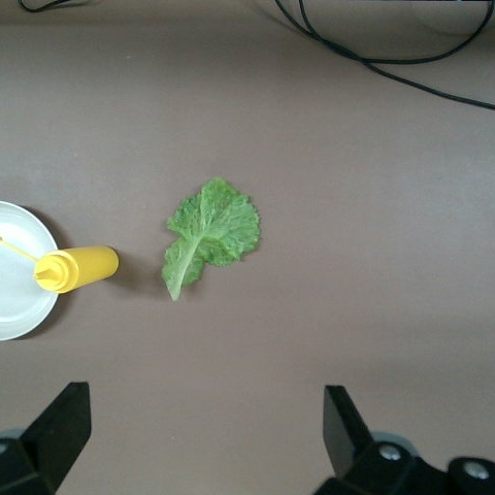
Operator: Give the distance from the end effector fingertips to the leaf @ <215, 222>.
A. 39.9 cm B. 78.0 cm
Robot: A. 39.9 cm
Operator: How far sideways must you move the gripper to be aligned with the yellow squeeze bottle @ <63, 270>?
A. left 17.3 cm B. right 17.3 cm
Robot: A. left 17.3 cm
Operator: Seen from my wrist camera, is the yellow squeeze bottle @ <63, 270> above or below my line, and how far? Answer in cm.
Robot: Up 0.6 cm.
